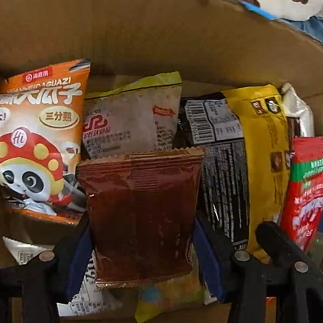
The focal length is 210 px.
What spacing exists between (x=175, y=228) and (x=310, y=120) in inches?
6.83

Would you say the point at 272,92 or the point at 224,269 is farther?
the point at 272,92

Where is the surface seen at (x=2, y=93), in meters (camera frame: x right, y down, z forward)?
(-0.117, -0.051, 0.118)

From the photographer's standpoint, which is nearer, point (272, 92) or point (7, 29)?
point (7, 29)

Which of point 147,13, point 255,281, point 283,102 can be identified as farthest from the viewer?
point 283,102

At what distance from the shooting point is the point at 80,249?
0.08 metres

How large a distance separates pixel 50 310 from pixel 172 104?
0.15 metres

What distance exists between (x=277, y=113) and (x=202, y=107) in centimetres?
7.3

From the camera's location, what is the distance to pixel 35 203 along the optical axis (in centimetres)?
12.9

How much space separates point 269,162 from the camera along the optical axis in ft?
0.54

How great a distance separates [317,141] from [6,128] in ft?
0.69

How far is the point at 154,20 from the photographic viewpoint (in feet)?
0.29

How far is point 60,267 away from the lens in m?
0.07

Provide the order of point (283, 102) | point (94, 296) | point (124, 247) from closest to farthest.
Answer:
point (124, 247) < point (94, 296) < point (283, 102)

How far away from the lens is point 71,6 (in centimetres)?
7.0

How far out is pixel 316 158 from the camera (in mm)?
118

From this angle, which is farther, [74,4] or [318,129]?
[318,129]

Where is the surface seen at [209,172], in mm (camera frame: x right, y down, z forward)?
(37, 8, 161)

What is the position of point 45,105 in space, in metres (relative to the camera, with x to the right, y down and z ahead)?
(-0.073, -0.035, 0.116)

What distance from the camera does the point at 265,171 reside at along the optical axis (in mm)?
163

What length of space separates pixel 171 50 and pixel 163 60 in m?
0.01

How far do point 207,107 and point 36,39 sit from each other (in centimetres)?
13.7

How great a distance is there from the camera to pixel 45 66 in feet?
0.40
